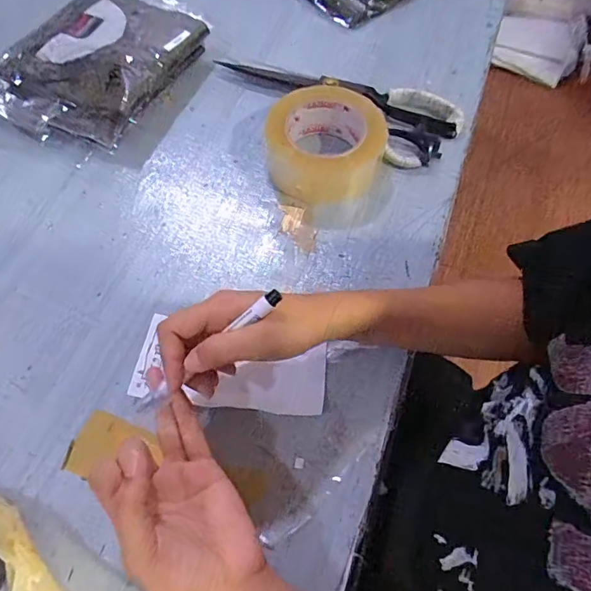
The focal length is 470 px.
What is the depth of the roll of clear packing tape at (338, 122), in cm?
49.3
